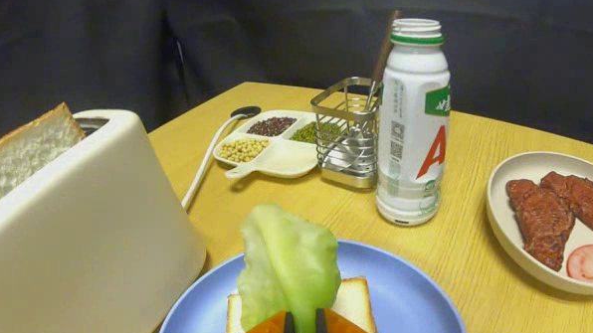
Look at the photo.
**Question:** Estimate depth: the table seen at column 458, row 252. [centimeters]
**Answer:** ~25.3 cm

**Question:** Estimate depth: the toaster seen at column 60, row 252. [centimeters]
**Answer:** ~13.8 cm

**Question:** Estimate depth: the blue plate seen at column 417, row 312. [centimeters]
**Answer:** ~18.9 cm

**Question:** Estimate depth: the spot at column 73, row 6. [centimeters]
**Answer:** ~52.5 cm

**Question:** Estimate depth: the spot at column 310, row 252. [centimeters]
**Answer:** ~15.5 cm

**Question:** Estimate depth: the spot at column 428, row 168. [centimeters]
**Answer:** ~26.0 cm

